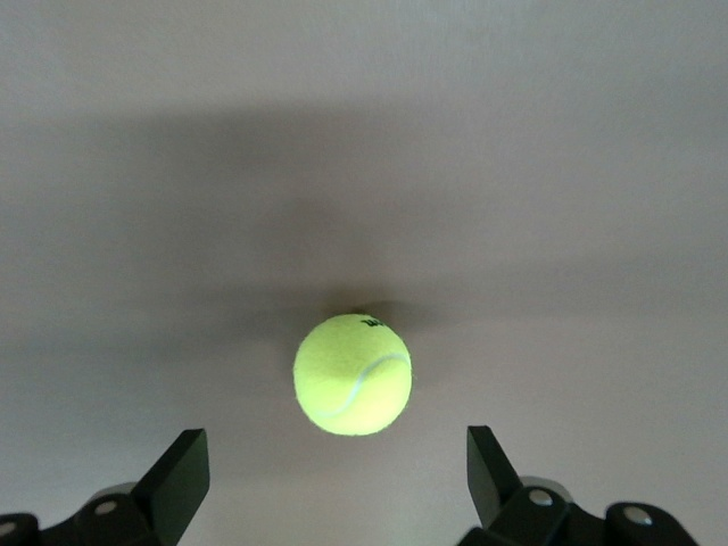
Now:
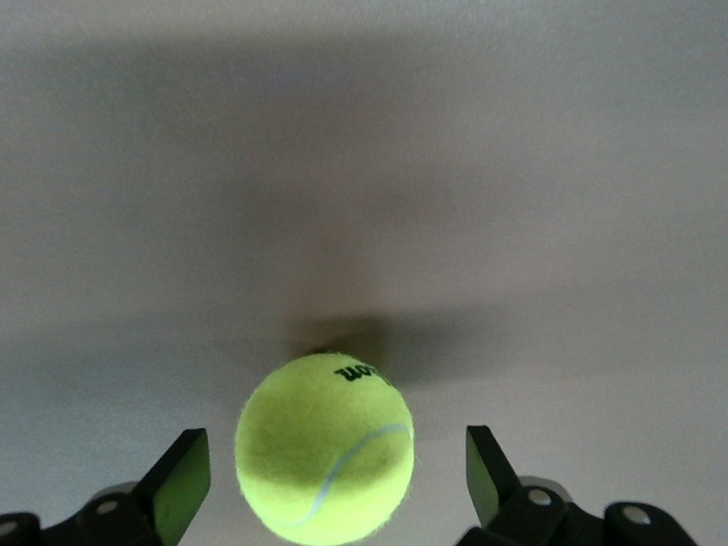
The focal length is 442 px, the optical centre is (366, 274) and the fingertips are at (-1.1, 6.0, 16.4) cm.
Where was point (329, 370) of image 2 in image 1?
[357, 320]
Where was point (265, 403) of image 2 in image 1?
[315, 338]
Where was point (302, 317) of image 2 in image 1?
[330, 290]
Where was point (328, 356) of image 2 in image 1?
[353, 314]
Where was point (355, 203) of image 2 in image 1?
[371, 213]
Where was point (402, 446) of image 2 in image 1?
[403, 368]
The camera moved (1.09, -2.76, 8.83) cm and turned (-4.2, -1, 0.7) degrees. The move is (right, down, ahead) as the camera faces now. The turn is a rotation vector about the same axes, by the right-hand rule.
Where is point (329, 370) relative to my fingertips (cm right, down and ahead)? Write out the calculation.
Same point in image 1: (357, 320)
Lens distortion: small
Without the rotation = (357, 320) rotated by (4.2, 1, -0.7) degrees = (365, 287)
Parallax in y = 287 - 370 = -83 px
Pixels from centre = 287 - 274 = 13 px
Depth = (focal length × move down - pixels from centre × move ahead) / parallax = (442 × (-2.76) - 13 × 8.83) / (-83) = (-1219.92 - 114.79) / (-83) = -1334.71 / (-83) = 16.1 cm
Right of the camera = (x - centre x) × depth / focal length = (329 - 366) × 16.1 / 442 = -1.3 cm
Down from the camera = (y - centre y) × depth / focal length = (370 - 274) × 16.1 / 442 = 3.5 cm
From the fingertips = (right, down, depth) - fingertips = (-1.3, 3.5, 16.1) - (-1.1, 6.0, 16.4) = (-0.2, -2.5, -0.3) cm
Between the fingers? no
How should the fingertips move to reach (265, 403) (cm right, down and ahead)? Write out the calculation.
Same point in image 1: (315, 338)
Lens distortion: small
Without the rotation = (315, 338) rotated by (4.2, 1, -0.7) degrees = (324, 306)
Parallax in y = 306 - 403 = -97 px
Pixels from centre = 306 - 274 = 32 px
Depth = (focal length × move down - pixels from centre × move ahead) / parallax = (442 × (-2.76) - 32 × 8.83) / (-97) = (-1219.92 - 282.56) / (-97) = -1502.48 / (-97) = 15.5 cm
Right of the camera = (x - centre x) × depth / focal length = (265 - 366) × 15.5 / 442 = -3.5 cm
Down from the camera = (y - centre y) × depth / focal length = (403 - 274) × 15.5 / 442 = 4.5 cm
From the fingertips = (right, down, depth) - fingertips = (-3.5, 4.5, 15.5) - (-1.1, 6.0, 16.4) = (-2.4, -1.5, -0.9) cm
Between the fingers? maybe
